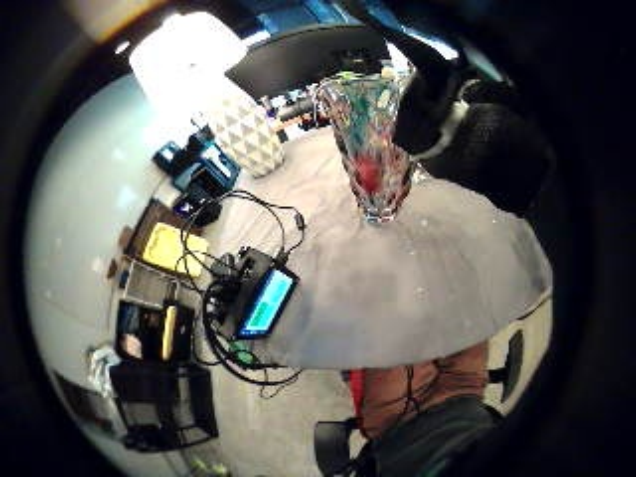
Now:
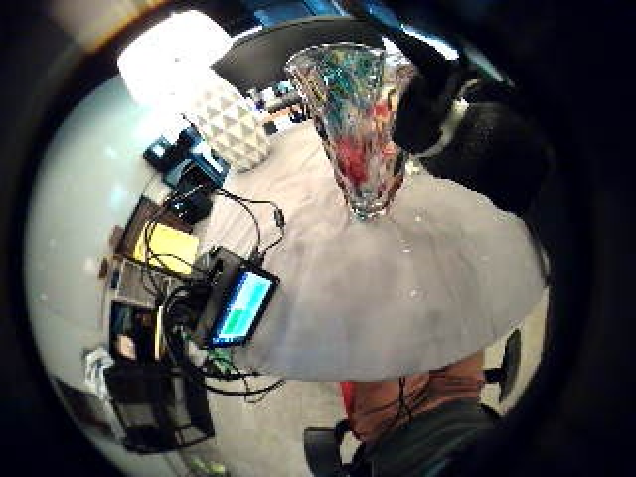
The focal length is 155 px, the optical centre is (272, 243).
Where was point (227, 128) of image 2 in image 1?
[245, 136]
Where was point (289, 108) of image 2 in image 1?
[300, 116]
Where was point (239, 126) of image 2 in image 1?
[256, 134]
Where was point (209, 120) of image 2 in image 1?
[227, 127]
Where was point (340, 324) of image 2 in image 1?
[356, 316]
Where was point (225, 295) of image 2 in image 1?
[256, 289]
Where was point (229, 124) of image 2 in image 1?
[246, 132]
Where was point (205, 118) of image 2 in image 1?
[224, 125]
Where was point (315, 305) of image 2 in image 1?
[332, 300]
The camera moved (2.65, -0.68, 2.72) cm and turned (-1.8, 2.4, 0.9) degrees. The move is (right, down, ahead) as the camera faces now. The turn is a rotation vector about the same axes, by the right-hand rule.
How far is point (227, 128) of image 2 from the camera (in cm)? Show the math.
In image 1: (245, 136)
Lens distortion: too large to triangulate
Depth by eye ~ 42.3 cm
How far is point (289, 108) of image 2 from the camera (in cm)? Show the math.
In image 1: (300, 116)
Lens distortion: too large to triangulate
Depth by eye ~ 62.7 cm
